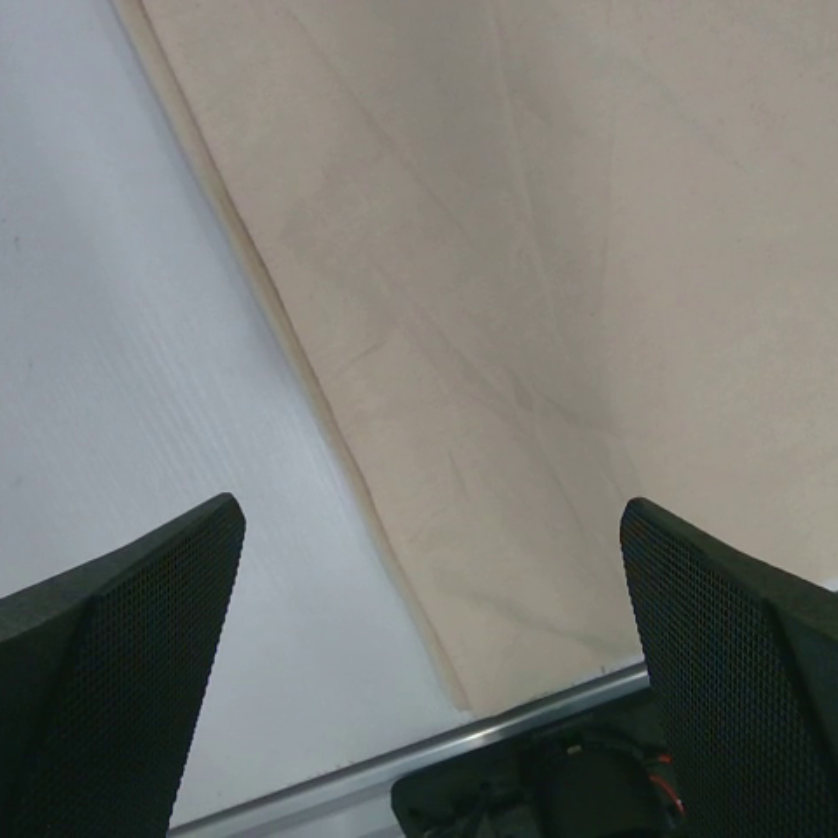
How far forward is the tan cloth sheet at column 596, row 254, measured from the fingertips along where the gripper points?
approx. 15.7 cm

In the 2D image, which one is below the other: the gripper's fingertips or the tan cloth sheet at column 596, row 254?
the gripper's fingertips

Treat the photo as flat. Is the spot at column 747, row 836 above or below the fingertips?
below

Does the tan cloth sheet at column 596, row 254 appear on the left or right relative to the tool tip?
right

